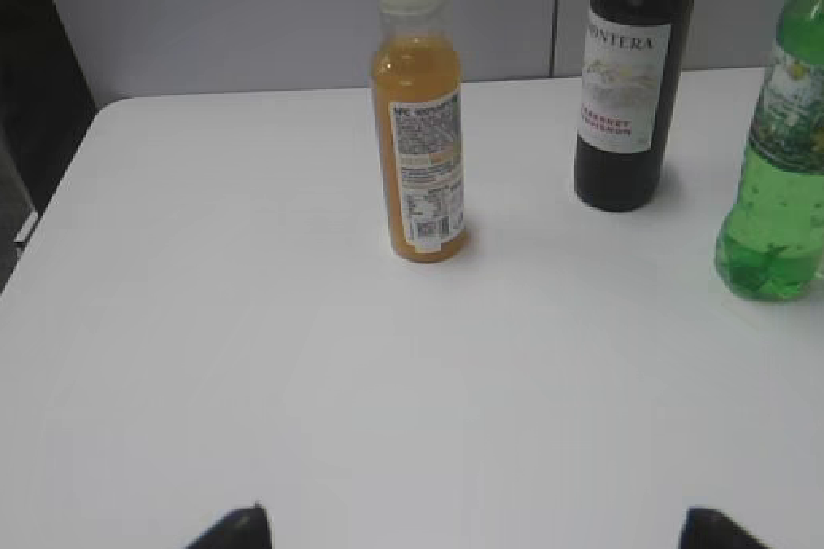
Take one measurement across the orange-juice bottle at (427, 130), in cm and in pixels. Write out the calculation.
Actual size ≈ 4.9 cm
Edges: (379, 132), (460, 129)
Size in the image = sqrt((460 - 379)^2 + (132 - 129)^2) = 81 px
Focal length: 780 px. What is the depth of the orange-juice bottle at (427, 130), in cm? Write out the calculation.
Depth = focal length * actual size / size in the image = 780 * 4.9 / 81 = 47.2 cm
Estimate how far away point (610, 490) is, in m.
0.410
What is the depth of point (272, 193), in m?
0.590
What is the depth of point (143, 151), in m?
0.625
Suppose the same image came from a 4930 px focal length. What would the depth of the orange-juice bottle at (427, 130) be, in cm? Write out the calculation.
Depth = focal length * actual size / size in the image = 4930 * 4.9 / 81 = 298.2 cm
